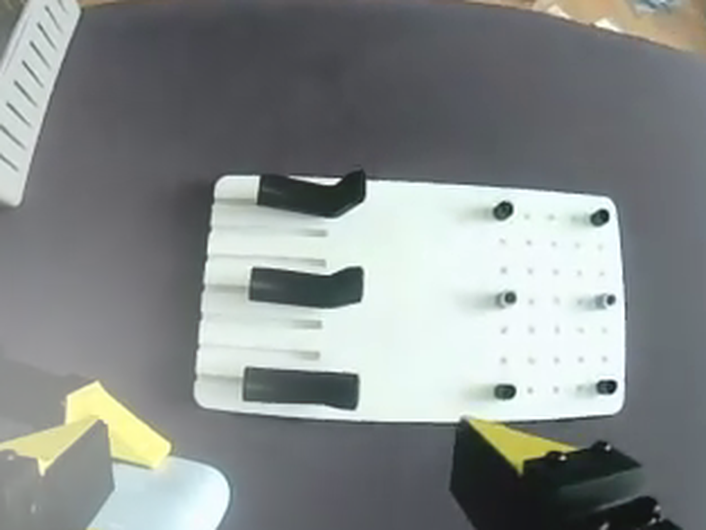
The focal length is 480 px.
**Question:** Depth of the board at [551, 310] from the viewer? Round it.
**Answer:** 31 cm.

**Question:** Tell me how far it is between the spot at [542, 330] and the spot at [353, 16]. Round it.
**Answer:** 29 cm.

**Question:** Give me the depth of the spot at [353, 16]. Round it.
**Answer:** 36 cm.

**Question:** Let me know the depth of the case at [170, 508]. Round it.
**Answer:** 14 cm.

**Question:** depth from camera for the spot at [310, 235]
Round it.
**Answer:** 31 cm.

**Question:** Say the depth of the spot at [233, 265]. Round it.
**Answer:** 31 cm.

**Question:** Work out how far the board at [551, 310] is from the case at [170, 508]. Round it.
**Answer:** 26 cm.

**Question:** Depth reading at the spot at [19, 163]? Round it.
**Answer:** 31 cm.

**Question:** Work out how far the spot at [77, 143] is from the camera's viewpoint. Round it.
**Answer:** 33 cm.

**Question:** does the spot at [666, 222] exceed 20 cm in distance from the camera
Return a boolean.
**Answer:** True

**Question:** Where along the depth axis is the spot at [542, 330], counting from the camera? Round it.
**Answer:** 30 cm.

